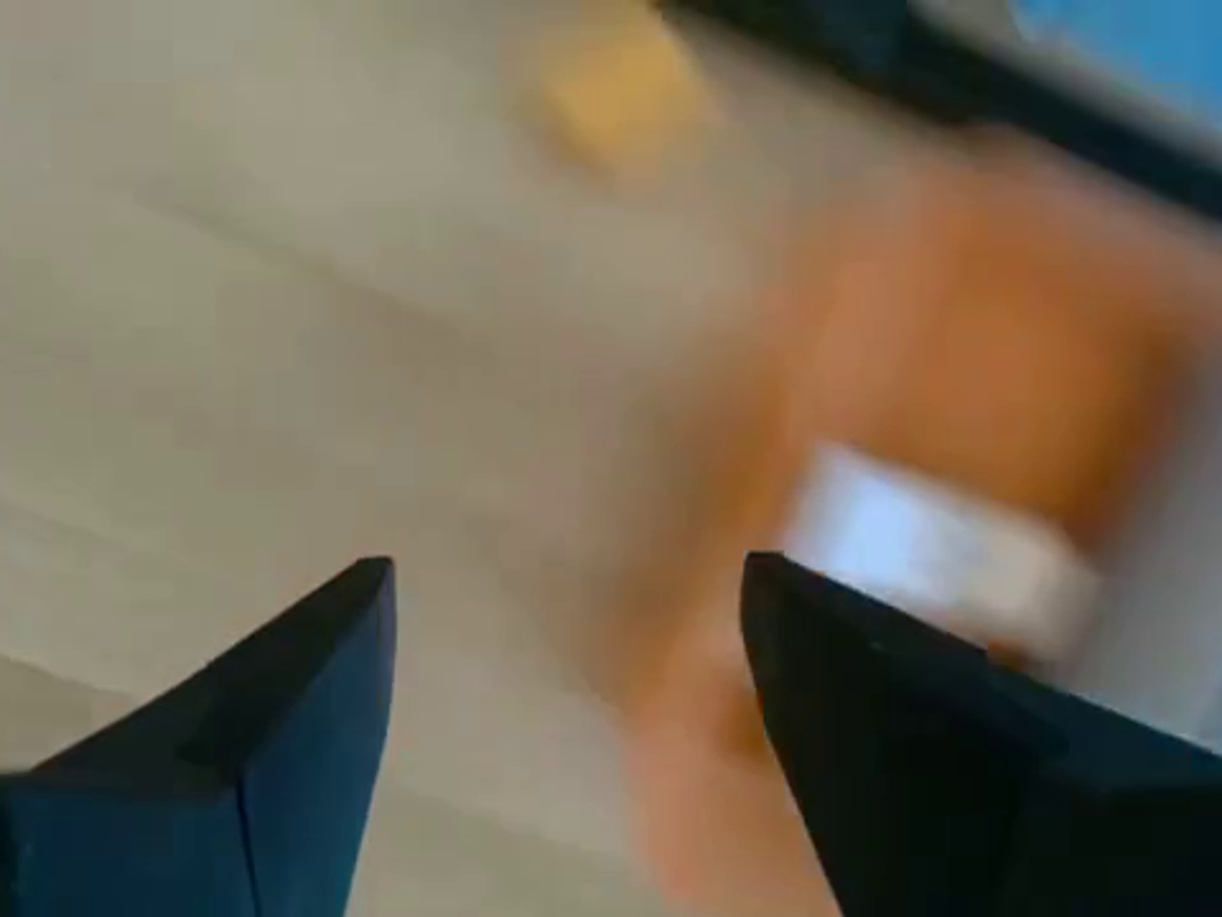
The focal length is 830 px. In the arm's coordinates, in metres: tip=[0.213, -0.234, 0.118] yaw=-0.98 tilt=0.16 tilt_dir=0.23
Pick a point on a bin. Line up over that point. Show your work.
Bin: at (958, 485)
Going straight down, the gripper lands at: (511, 430)
Gap right in the image ≈ 0.133 m
Gap up in the image ≈ -0.017 m
Image right, in the arm's axes = (cos(yaw), sin(yaw)) = (cos(-0.98), sin(-0.98)) = (0.557, -0.830)
Image up, in the arm's axes = (-sin(yaw), cos(yaw)) = (0.830, 0.557)
Move = gap right · image right + gap up · image up = 0.133 · (0.557, -0.830) + (-0.017) · (0.830, 0.557) = (0.060, -0.120) m
New position = tip + move = (0.213, -0.234) + (0.060, -0.120) = (0.273, -0.354) m
Distance to move = √(0.060² + (-0.120)²) = 0.134 m
Lined up to begin with (within 0.02 m)? 0.134 ≥ 0.02, so no
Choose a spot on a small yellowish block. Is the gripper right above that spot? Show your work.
Small yellowish block: at (619, 95)
Going straight down, the gripper lands at: (511, 430)
Gap right in the image ≈ 0.027 m
Gap up in the image ≈ 0.089 m
Image right, in the arm's axes = (cos(yaw), sin(yaw)) = (cos(-0.98), sin(-0.98)) = (0.557, -0.830)
Image up, in the arm's axes = (-sin(yaw), cos(yaw)) = (0.830, 0.557)
Move = gap right · image right + gap up · image up = 0.027 · (0.557, -0.830) + 0.089 · (0.830, 0.557) = (0.089, 0.027) m
New position = tip + move = (0.213, -0.234) + (0.089, 0.027) = (0.302, -0.207) m
Distance to move = √(0.089² + 0.027²) = 0.093 m
Lined up (within 0.02 m)? 0.093 ≥ 0.02, so no
